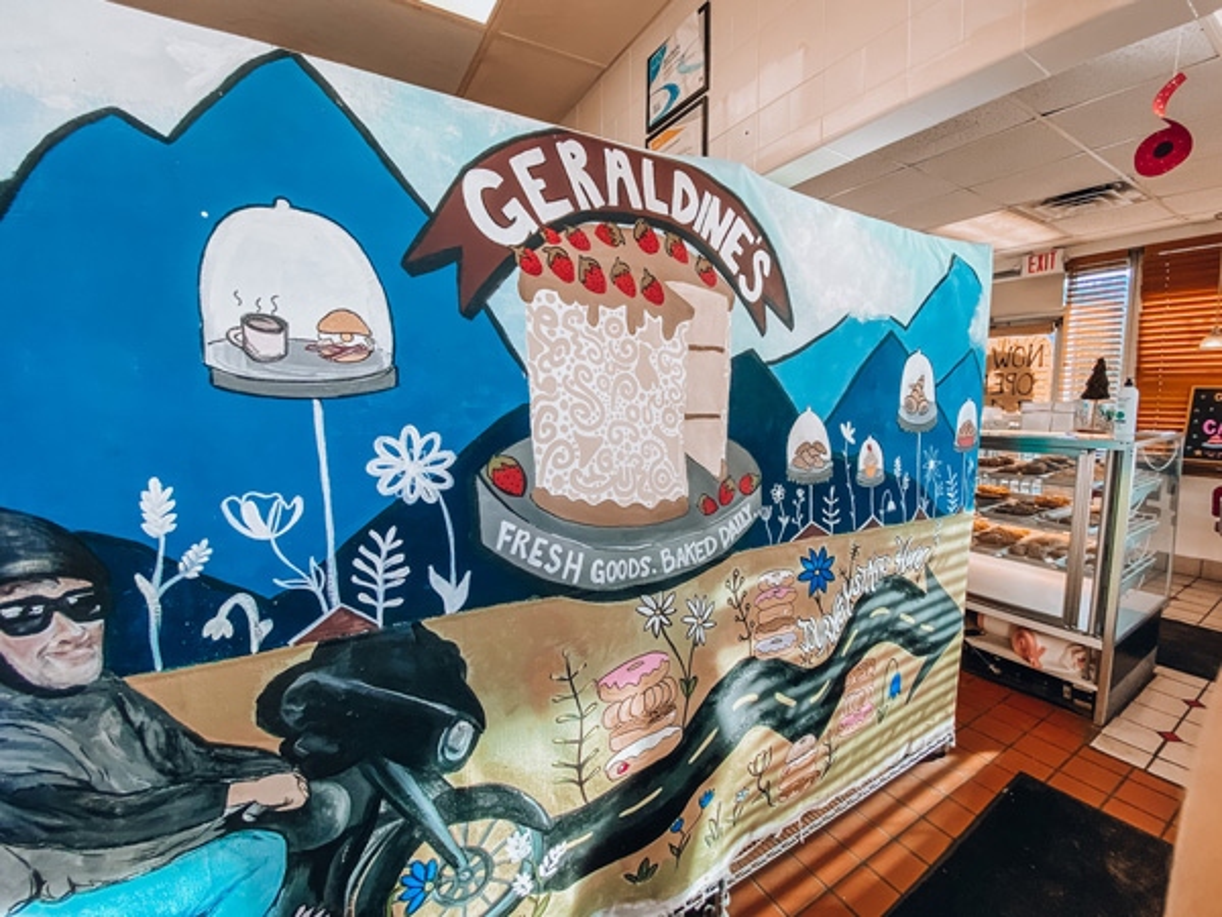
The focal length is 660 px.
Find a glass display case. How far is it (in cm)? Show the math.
Location: (1072, 563)
Endpoints: (1058, 702), (1084, 437)
Size in pixels = √((1084 − 1058)² + (702 − 437)²) = 266 px
True size ≈ 122.0 cm
Distance from the camera = focal length × true size ÷ size in pixels = 660 × 122.0 ÷ 266 = 302.7 cm
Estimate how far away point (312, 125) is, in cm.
123.4
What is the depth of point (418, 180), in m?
1.33
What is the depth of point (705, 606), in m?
1.80
